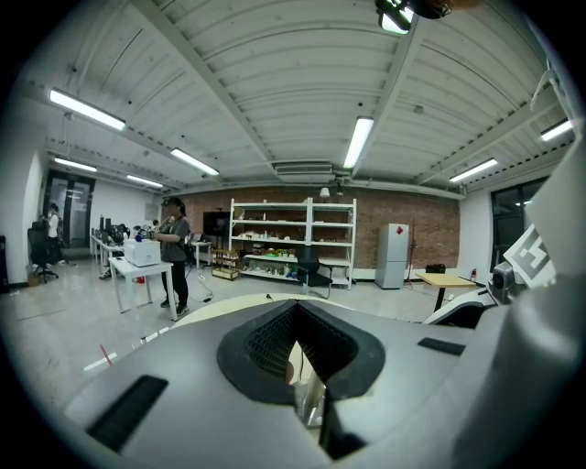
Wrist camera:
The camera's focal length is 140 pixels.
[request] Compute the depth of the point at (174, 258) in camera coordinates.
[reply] The camera sees the point at (174, 258) at a depth of 136.9 centimetres.
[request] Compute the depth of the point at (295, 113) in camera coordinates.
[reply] The camera sees the point at (295, 113) at a depth of 154.2 centimetres.
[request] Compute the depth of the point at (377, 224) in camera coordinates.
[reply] The camera sees the point at (377, 224) at a depth of 318.5 centimetres.
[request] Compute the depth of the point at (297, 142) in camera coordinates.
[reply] The camera sees the point at (297, 142) at a depth of 223.1 centimetres.
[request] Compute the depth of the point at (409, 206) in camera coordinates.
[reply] The camera sees the point at (409, 206) at a depth of 302.0 centimetres.
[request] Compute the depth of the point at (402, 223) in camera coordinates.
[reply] The camera sees the point at (402, 223) at a depth of 305.6 centimetres.
